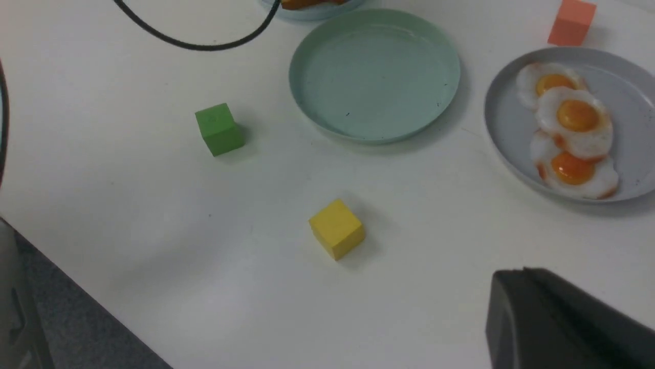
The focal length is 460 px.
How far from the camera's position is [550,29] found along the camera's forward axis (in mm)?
539

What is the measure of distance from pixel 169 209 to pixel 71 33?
325 mm

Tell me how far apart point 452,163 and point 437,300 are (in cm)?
14.1

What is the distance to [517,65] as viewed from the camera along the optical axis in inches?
19.55

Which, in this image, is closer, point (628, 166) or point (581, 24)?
point (628, 166)

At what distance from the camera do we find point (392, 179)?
0.464 m

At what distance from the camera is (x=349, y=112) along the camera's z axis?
1.659 ft

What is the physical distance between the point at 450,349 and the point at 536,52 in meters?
0.323

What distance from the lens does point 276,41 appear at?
1.877 ft

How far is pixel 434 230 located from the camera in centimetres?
43.4

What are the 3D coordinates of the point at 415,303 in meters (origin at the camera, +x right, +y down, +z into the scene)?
(0.068, 0.095, 0.403)

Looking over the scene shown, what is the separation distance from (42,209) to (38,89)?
17.7cm

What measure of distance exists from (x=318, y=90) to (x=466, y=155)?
7.05 inches

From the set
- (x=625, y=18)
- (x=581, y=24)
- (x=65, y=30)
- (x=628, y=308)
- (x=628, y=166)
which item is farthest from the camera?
(x=65, y=30)

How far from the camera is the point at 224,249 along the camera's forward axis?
0.445m

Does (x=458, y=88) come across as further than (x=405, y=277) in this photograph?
Yes

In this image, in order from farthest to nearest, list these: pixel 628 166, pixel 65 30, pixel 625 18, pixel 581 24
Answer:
pixel 65 30, pixel 625 18, pixel 581 24, pixel 628 166

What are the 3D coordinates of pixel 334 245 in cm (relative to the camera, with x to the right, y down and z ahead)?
(-0.2, 4.5, 40.1)

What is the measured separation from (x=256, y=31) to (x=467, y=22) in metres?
0.254

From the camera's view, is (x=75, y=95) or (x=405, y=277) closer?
(x=405, y=277)

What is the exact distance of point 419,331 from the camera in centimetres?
39.1

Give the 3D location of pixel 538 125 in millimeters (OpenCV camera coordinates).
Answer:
(205, -68, 474)

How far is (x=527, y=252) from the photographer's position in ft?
1.362
